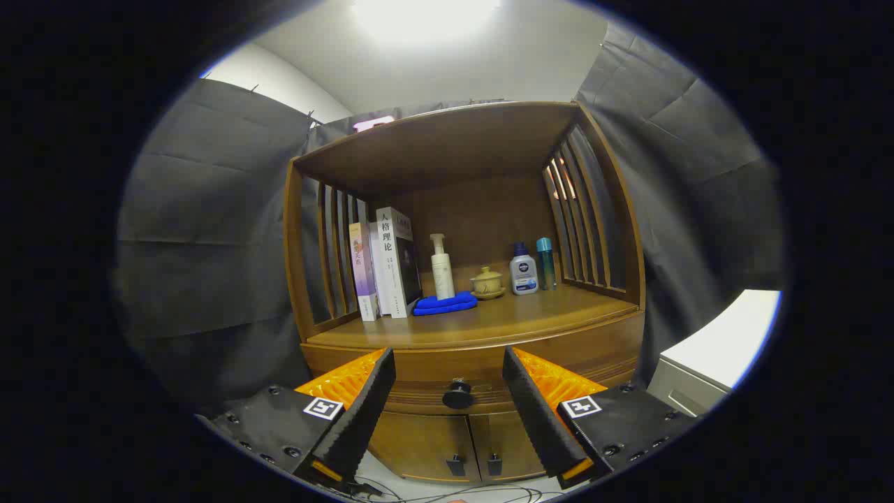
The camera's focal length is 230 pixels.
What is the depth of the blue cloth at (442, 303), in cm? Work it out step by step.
Real size: about 13.3 cm
Opposite edges: (414, 308), (476, 298)
Size in pixels = sqrt((476 - 414)^2 + (308 - 298)^2) = 63 px
Distance from the camera = focal length * real size / size in pixels = 230 * 13.3 / 63 = 48.6 cm
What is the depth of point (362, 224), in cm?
47.4
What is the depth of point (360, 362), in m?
0.117
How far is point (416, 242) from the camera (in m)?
0.653
